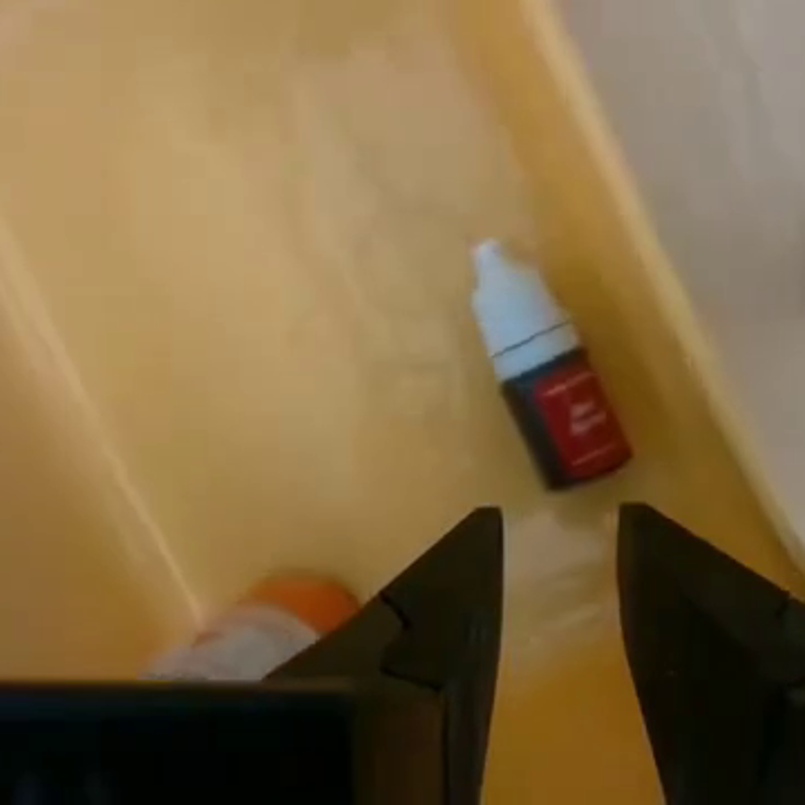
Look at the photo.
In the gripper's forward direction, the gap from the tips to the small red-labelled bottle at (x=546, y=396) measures 3.3 cm.
